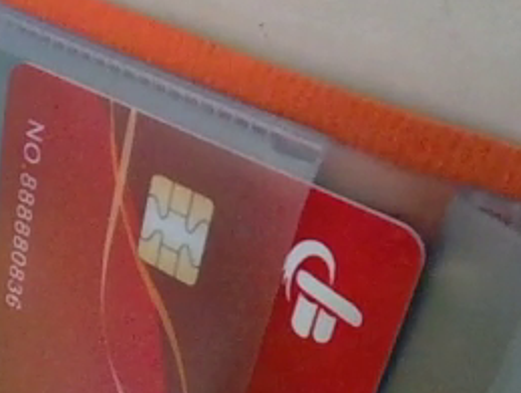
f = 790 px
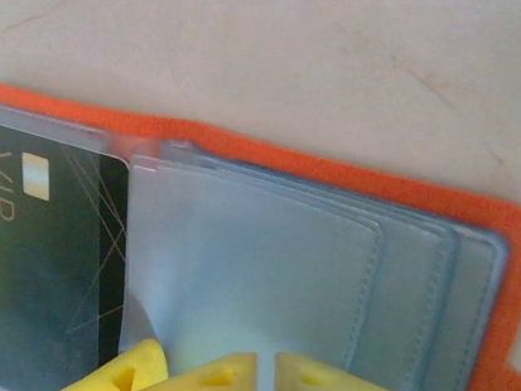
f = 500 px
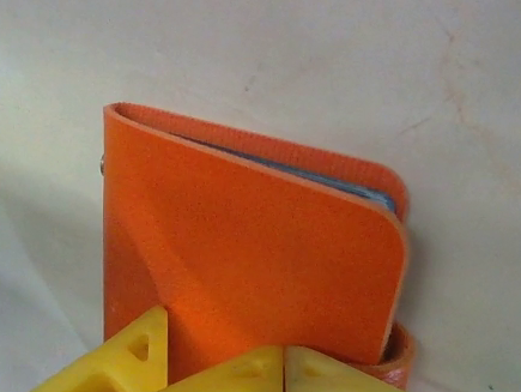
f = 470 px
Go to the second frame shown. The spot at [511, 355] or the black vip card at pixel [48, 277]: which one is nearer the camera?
Comparing the spot at [511, 355] and the black vip card at pixel [48, 277], the smaller distance from the camera belongs to the spot at [511, 355].
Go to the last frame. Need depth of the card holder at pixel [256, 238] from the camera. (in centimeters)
Measured from the camera, the card holder at pixel [256, 238] is 9.2 cm away.
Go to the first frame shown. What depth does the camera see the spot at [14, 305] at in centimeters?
Measured from the camera, the spot at [14, 305] is 11.0 cm away.
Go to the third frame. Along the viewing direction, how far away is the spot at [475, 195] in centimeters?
The spot at [475, 195] has a depth from the camera of 8.0 cm.
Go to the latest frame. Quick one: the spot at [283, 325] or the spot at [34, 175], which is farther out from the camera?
Between the spot at [34, 175] and the spot at [283, 325], the more distant from the lens is the spot at [34, 175].
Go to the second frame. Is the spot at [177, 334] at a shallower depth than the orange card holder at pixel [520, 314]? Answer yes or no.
no
